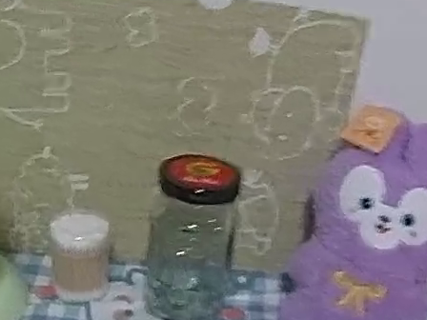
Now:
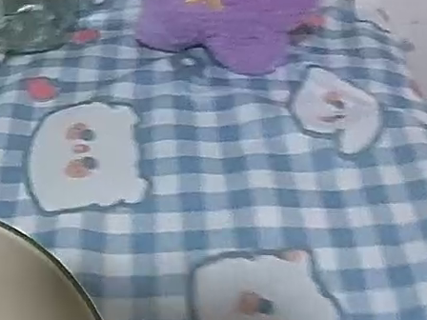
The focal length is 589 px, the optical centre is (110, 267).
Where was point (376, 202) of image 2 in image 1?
out of view
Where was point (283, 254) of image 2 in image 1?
out of view
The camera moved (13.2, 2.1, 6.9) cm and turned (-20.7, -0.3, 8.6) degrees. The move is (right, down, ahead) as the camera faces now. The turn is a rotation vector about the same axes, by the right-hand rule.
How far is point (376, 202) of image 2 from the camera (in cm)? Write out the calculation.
Match in image 1: out of view, so can't triangulate
Depth by eye ≈ 33.2 cm
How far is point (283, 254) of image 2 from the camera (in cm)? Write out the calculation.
Match in image 1: out of view, so can't triangulate
Depth by eye ≈ 31.7 cm
